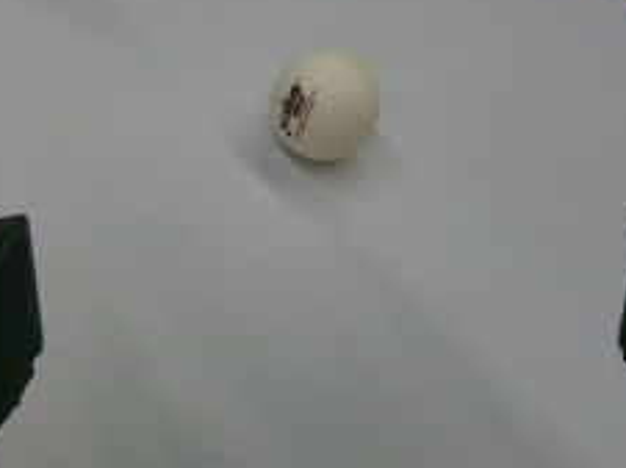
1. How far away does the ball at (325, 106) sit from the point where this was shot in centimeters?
20.2 centimeters
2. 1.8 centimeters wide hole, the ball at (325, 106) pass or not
Nope
